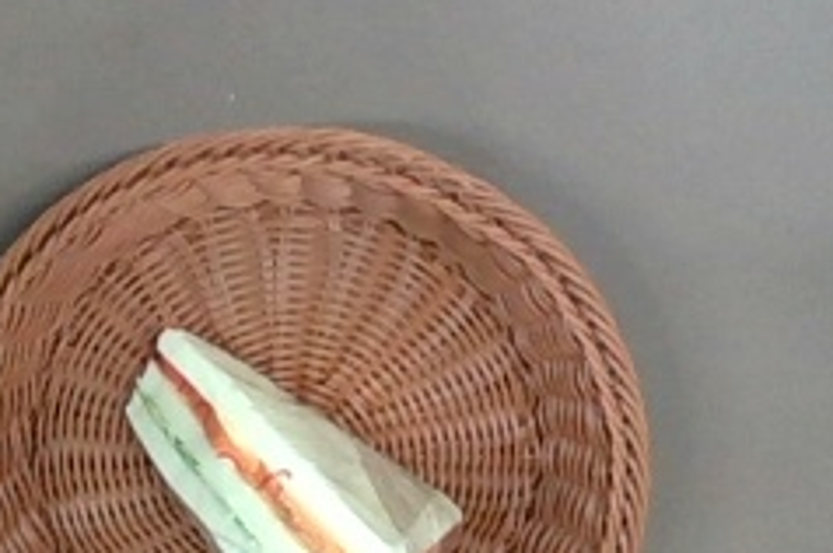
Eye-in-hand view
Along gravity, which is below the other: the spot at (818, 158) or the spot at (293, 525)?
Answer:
The spot at (818, 158) is lower.
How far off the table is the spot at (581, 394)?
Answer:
Its height is 4.0 centimetres.
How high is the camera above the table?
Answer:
The camera is at 56.6 centimetres.
